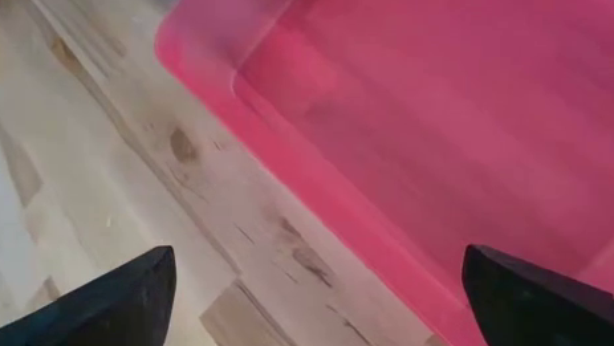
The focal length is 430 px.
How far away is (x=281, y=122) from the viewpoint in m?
0.284

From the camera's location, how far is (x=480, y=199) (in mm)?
230

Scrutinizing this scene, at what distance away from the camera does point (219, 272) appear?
0.917 feet

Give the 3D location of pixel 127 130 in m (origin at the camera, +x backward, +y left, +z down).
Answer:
(-0.337, 0.142, -0.033)

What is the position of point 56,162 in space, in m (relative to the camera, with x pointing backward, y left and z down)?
(-0.361, 0.216, -0.009)

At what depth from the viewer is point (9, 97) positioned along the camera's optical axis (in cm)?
40.6

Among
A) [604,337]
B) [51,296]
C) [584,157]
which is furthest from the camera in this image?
[51,296]

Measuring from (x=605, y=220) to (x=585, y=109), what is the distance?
0.183 feet

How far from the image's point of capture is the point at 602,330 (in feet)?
0.224

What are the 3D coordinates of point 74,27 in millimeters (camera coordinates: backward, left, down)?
(-389, 212, -133)

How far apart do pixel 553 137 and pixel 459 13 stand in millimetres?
88

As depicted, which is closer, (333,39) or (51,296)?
(333,39)

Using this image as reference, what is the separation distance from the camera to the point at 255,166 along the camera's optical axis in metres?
0.286

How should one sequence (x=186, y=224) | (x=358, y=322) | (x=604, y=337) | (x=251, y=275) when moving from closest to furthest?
(x=604, y=337)
(x=358, y=322)
(x=251, y=275)
(x=186, y=224)

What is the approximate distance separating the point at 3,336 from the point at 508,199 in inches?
8.71

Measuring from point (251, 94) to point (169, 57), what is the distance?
2.46 inches

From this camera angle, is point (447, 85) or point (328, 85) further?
point (328, 85)

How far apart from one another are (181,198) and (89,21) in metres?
0.201

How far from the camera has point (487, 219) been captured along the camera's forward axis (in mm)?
226

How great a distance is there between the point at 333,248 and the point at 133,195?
163mm

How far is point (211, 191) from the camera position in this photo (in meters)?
0.295

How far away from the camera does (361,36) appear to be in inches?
10.89

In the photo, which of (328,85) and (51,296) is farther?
(51,296)
